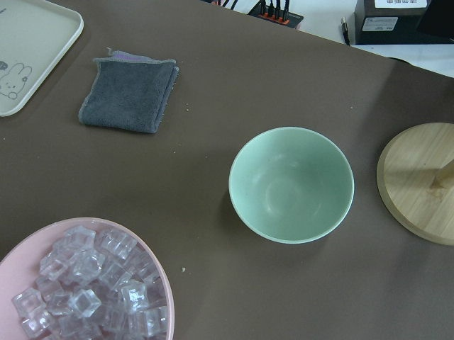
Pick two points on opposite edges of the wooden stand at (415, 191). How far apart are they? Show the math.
Actual size ≈ 13.3 cm
Opposite edges: (415, 126), (415, 233)
Apparent size = 233 - 126 = 107 px
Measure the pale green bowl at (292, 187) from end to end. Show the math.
Actual size ≈ 13.3 cm
Opposite edges: (229, 185), (353, 185)
Apparent size = 353 - 229 = 124 px
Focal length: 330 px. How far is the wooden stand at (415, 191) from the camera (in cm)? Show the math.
Distance from the camera = focal length × actual size / apparent size = 330 × 13.3 / 107 = 41.0 cm
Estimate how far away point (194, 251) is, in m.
0.403
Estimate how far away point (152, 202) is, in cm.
43.3
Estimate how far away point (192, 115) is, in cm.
47.3
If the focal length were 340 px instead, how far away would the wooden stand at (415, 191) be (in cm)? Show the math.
Distance from the camera = focal length × actual size / apparent size = 340 × 13.3 / 107 = 42.3 cm
